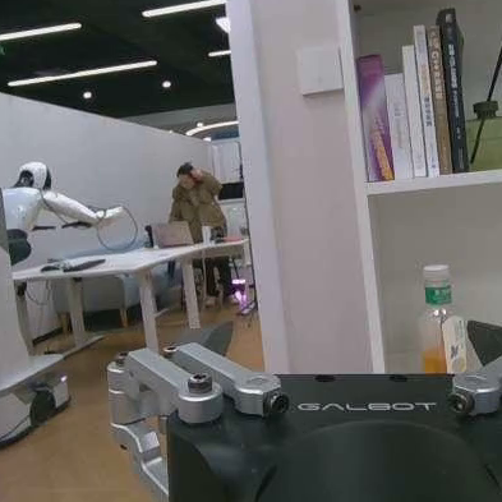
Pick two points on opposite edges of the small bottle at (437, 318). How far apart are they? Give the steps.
True size ~ 6.2 cm
Edges: (419, 320), (460, 317)
Size in pixels = sqrt((460 - 419)**2 + (320 - 317)**2) = 41 px
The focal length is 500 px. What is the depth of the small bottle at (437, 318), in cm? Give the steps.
Distance = focal length * true size / size in pixels = 500 * 6.2 / 41 = 75.6 cm
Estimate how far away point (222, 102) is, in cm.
673.6
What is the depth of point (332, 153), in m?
1.013
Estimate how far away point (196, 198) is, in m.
4.655
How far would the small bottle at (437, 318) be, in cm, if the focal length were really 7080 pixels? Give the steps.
Distance = focal length * true size / size in pixels = 7080 * 6.2 / 41 = 1070.6 cm
